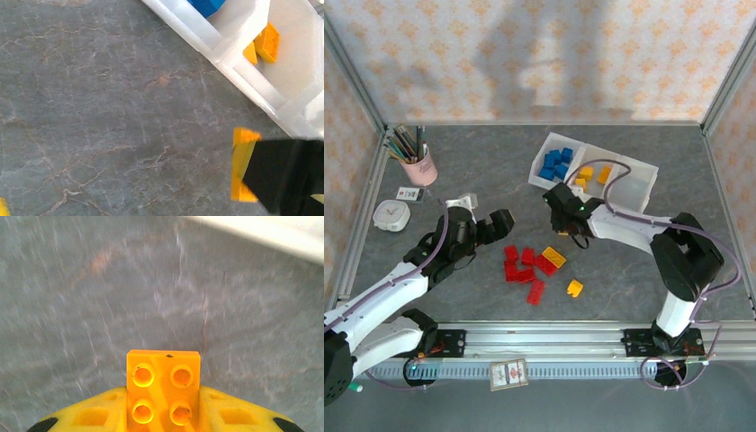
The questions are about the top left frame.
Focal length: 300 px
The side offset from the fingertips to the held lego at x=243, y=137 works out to 7.8 centimetres right.
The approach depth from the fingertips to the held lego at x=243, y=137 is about 15.5 centimetres.
